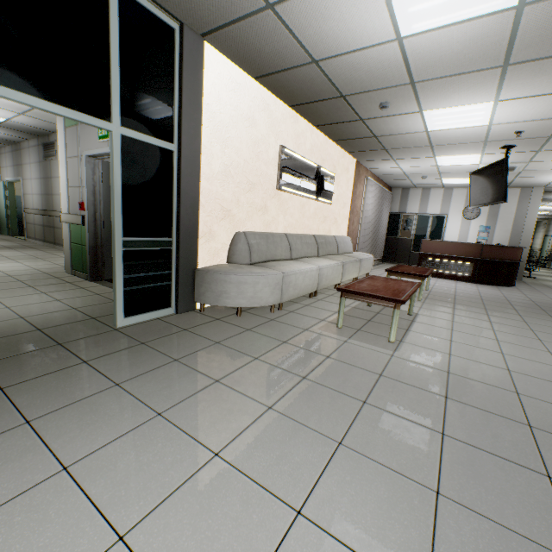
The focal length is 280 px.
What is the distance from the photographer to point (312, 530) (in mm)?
1139

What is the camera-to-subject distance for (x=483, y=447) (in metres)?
1.68

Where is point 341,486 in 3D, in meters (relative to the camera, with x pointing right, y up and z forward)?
(0.32, -1.02, 1.35)

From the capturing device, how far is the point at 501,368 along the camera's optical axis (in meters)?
2.76

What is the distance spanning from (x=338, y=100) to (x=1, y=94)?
13.7ft

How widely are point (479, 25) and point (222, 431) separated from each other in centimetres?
420

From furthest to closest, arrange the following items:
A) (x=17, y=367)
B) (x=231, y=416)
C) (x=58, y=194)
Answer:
(x=58, y=194), (x=17, y=367), (x=231, y=416)

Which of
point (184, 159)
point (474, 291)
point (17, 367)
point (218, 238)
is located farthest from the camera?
point (474, 291)

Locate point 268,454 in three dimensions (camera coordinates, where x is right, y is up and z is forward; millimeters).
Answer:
(-40, -968, 1493)

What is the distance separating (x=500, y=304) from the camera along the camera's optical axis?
18.9 feet

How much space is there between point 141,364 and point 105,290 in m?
2.69

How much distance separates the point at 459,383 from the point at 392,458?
1293mm

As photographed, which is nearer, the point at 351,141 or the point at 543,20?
the point at 543,20

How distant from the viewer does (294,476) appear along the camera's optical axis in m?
1.38

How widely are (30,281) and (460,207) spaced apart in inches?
527

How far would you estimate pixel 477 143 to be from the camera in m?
5.88

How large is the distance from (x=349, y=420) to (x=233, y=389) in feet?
2.77

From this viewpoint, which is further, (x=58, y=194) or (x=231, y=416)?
(x=58, y=194)

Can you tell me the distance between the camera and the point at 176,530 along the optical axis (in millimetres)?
1098

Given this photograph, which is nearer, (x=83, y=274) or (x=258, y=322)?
(x=258, y=322)

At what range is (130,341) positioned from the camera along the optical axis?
271 centimetres

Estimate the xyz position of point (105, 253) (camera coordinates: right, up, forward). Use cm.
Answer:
(-309, 41, 500)

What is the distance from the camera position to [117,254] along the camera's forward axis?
9.45 feet
